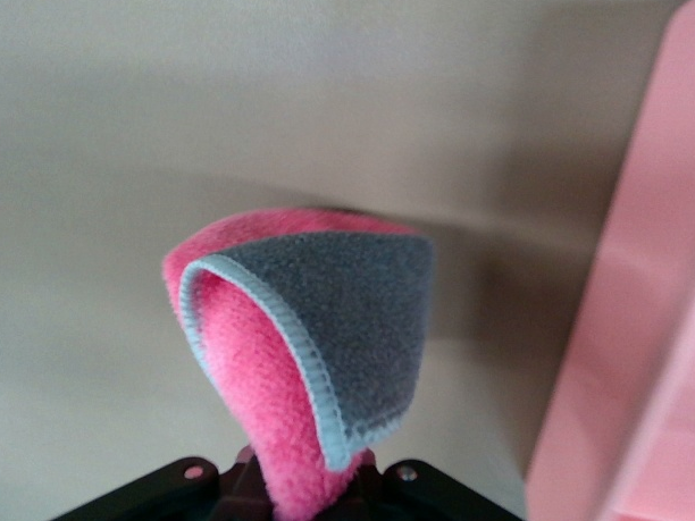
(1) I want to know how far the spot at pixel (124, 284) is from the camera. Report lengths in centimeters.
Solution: around 29.0 centimeters
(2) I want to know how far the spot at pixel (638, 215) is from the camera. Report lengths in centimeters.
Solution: around 18.1 centimeters
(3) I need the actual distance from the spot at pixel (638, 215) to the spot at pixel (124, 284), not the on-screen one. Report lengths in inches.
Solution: around 11.5 inches
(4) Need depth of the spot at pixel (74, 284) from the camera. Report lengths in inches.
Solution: around 11.7 inches
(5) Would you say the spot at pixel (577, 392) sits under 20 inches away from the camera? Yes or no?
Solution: yes
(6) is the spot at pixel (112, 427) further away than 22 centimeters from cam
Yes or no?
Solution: yes
